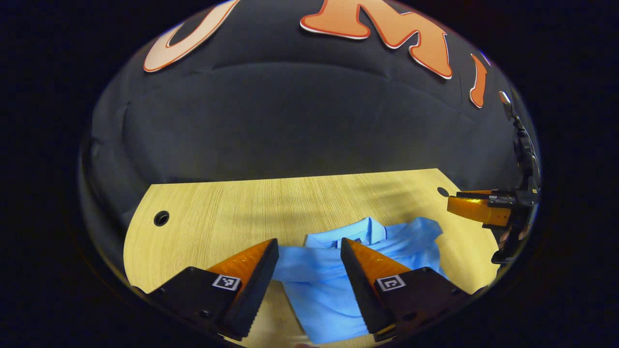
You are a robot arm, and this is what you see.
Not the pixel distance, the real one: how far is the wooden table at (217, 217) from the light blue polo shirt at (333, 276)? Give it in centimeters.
Approximately 26.3 cm.
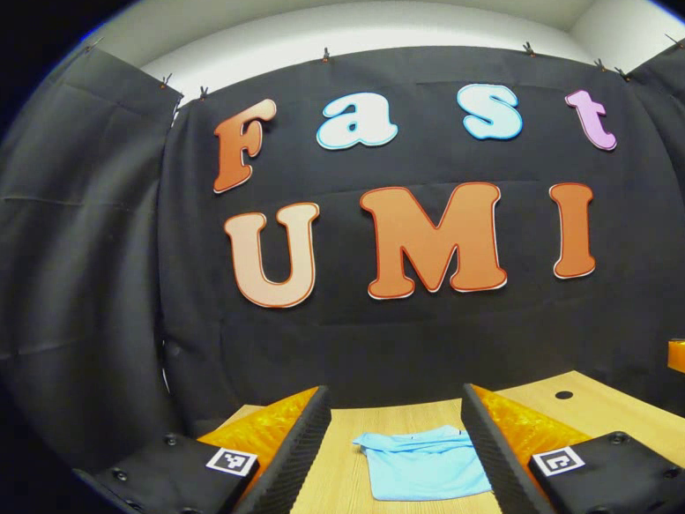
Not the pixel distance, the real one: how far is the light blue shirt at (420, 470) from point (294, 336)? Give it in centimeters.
Approximately 52.0 cm.
